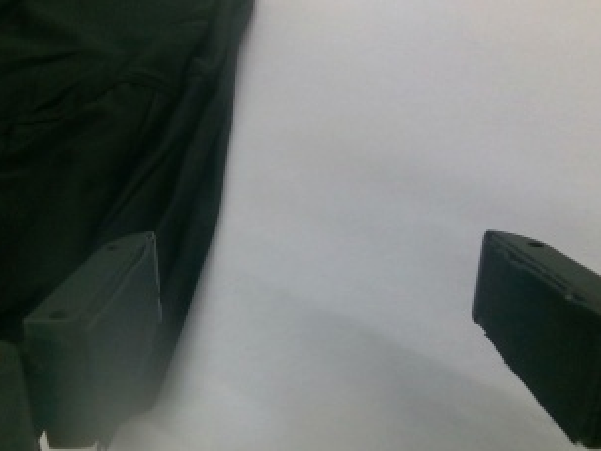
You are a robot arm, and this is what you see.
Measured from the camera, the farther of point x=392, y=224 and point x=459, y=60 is point x=459, y=60.
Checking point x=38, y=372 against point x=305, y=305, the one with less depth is point x=38, y=372.
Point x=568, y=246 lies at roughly 6.1 inches from the camera.
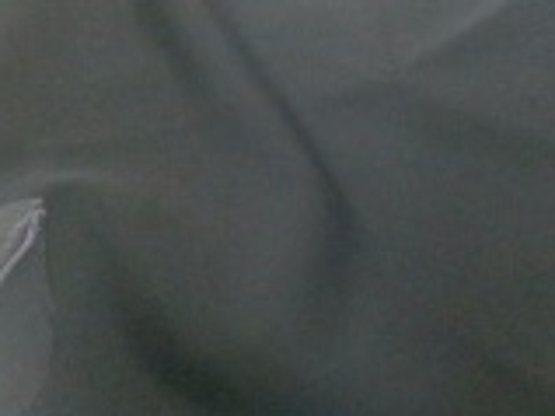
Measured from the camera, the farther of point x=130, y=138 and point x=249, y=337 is point x=130, y=138.
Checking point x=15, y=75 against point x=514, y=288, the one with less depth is point x=514, y=288.
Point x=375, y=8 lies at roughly 7.6 inches from the camera.
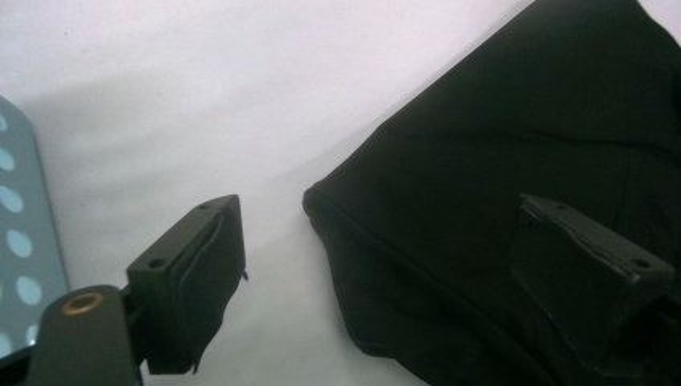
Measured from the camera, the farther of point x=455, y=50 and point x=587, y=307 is point x=455, y=50.
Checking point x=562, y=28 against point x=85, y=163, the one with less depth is point x=85, y=163.
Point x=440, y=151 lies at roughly 6.1 inches from the camera.
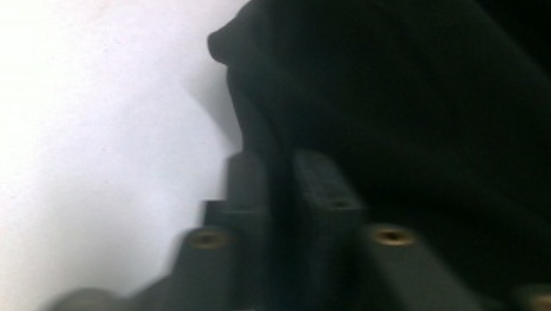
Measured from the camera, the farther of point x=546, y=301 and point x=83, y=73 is point x=83, y=73.
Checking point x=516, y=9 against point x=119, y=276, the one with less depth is point x=119, y=276.
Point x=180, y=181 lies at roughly 4.6 inches from the camera.
